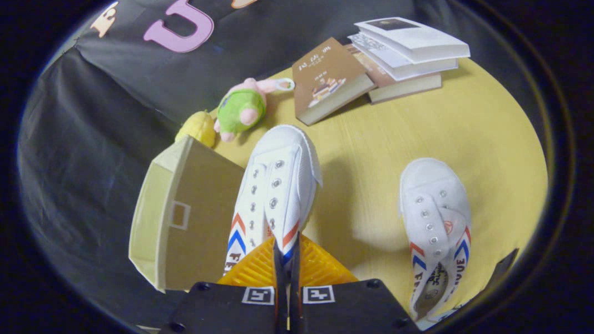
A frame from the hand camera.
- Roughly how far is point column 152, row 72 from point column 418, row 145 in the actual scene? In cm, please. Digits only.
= 106.1
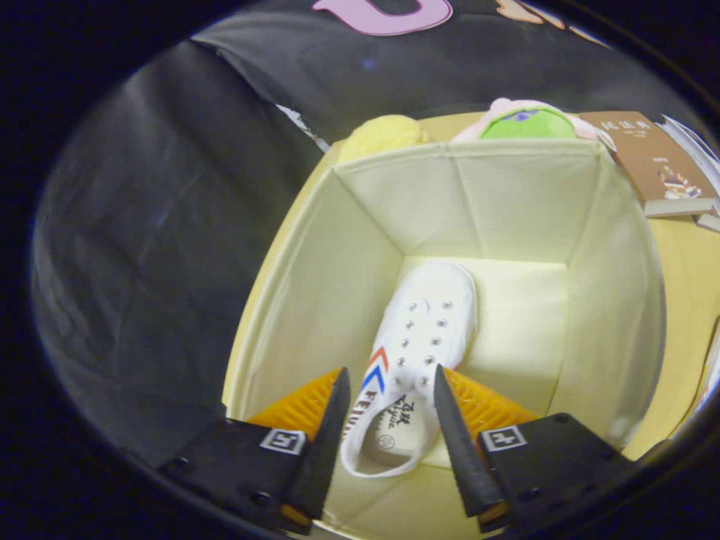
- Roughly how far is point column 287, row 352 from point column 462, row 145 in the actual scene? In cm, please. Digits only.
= 19.0
